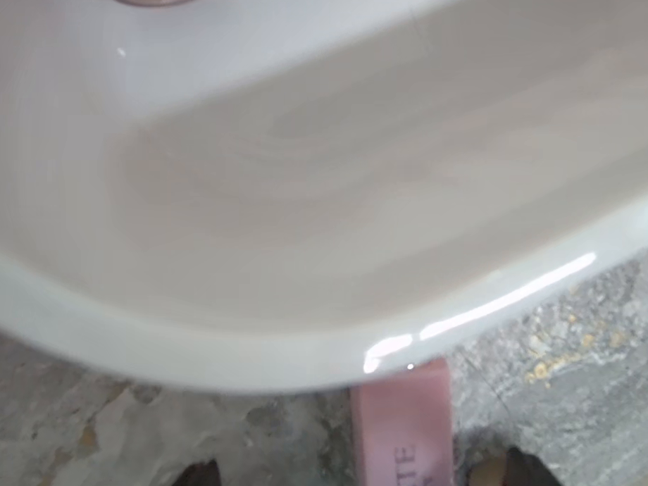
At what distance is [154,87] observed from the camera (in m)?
0.103

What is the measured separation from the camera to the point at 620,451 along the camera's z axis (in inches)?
4.97

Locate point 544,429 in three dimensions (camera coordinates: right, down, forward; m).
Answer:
(0.058, 0.045, 0.123)

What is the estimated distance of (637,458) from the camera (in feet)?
0.417

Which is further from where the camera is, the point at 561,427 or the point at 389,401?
the point at 561,427

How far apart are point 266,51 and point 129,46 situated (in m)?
0.028

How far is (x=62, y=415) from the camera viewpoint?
0.111m

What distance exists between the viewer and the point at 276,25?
0.103 metres

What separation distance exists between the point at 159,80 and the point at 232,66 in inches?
0.61

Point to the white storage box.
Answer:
(210, 348)

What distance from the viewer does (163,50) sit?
0.102 m

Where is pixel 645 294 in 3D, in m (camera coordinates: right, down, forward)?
(0.086, 0.013, 0.121)

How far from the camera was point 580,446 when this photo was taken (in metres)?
0.125

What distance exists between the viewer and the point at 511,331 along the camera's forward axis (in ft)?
0.389

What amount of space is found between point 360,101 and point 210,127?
3.4 cm

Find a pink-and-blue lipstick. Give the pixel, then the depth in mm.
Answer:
(403, 480), 100 mm

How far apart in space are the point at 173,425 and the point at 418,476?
0.055 meters
